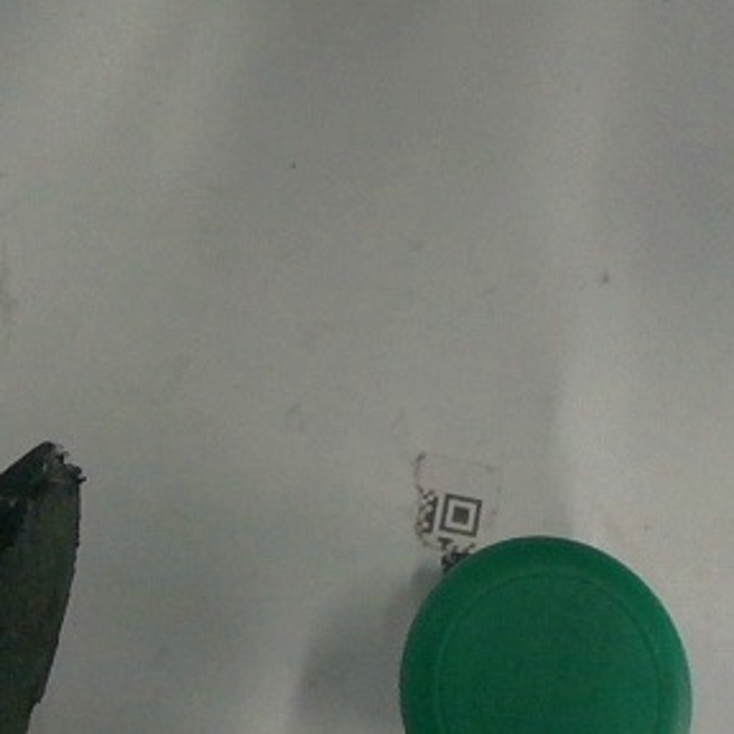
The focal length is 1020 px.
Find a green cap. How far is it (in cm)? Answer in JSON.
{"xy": [546, 684], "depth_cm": 13.0}
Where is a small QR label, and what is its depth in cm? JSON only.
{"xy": [457, 510], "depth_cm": 21.1}
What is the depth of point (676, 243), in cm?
23.3
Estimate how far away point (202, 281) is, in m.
0.228
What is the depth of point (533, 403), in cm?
21.9
